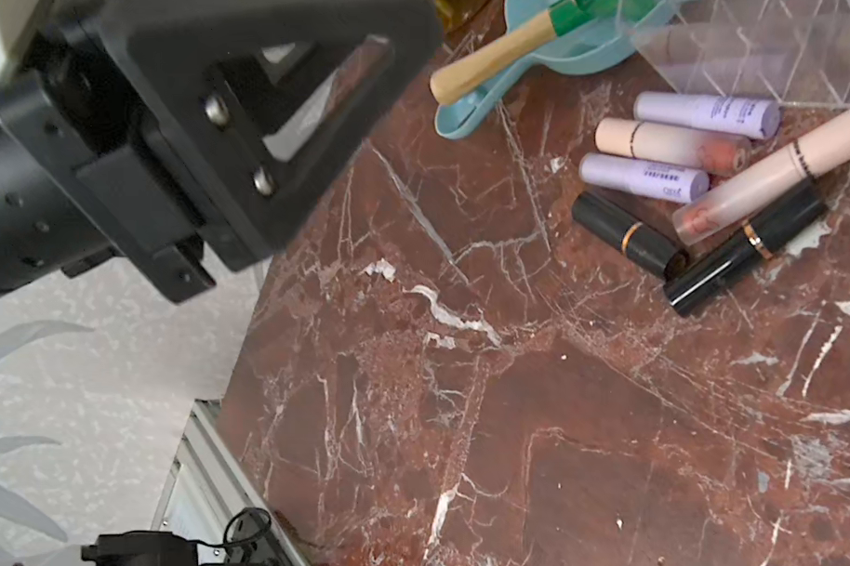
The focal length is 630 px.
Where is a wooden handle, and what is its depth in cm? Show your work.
Location: (454, 82)
Endpoints: (433, 93), (553, 24)
Size in the image = √((553 − 433)² + (93 − 24)²) = 138 px
True size ≈ 8.7 cm
Distance from the camera = focal length × true size ÷ size in the image = 630 × 8.7 ÷ 138 = 39.7 cm
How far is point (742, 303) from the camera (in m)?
0.31
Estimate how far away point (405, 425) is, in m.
0.47
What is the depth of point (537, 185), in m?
0.42
